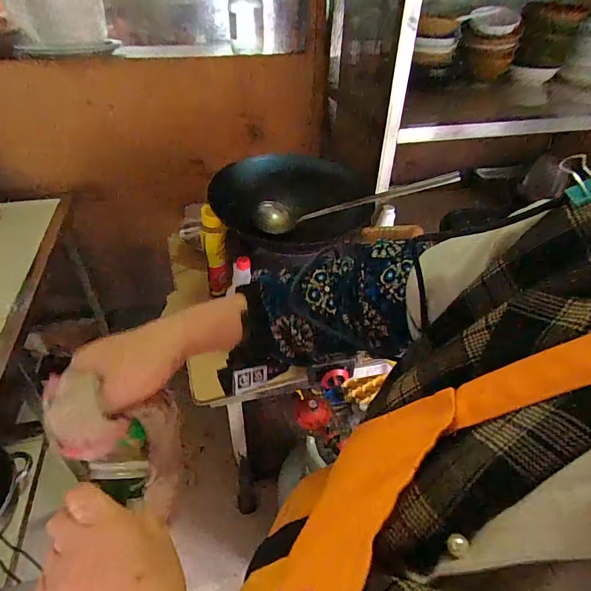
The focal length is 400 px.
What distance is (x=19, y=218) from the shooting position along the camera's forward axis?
1.233 meters

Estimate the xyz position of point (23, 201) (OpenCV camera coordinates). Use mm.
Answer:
(-841, -290, 1232)

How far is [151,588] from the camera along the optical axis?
28.1 cm

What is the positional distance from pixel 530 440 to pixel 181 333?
0.931ft

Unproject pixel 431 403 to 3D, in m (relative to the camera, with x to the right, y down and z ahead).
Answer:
(0.083, 0.066, 0.244)

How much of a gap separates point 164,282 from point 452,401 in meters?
1.568

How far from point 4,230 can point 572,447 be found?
1456mm

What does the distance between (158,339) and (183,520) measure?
1.070 meters

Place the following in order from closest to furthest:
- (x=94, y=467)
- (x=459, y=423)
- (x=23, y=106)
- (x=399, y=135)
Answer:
1. (x=459, y=423)
2. (x=94, y=467)
3. (x=399, y=135)
4. (x=23, y=106)

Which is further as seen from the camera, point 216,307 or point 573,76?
point 573,76

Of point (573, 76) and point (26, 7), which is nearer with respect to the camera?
point (26, 7)

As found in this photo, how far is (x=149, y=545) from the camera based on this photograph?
0.300 meters

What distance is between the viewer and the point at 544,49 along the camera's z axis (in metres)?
1.228

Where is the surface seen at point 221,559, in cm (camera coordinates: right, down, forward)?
(-21.6, 76.8, 116.2)

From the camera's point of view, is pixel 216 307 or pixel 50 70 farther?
pixel 50 70

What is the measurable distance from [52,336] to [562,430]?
5.797 feet

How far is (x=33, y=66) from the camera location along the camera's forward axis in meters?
1.134

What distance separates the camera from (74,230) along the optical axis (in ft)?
4.555

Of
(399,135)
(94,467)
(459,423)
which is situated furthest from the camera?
(399,135)

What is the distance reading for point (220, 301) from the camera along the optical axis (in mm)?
379

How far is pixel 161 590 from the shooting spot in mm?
284

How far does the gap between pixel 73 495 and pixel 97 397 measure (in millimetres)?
73

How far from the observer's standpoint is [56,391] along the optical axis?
12.32 inches
